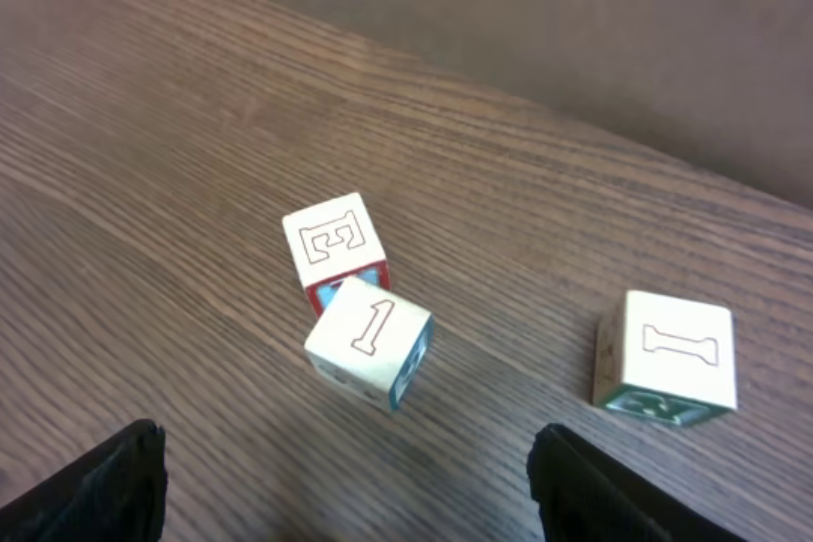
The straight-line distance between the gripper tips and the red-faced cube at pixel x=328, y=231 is 3.6 in.
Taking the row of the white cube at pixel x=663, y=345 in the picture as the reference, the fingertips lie below it.
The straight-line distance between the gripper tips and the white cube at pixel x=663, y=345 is 3.9 in.
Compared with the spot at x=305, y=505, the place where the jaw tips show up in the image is higher.
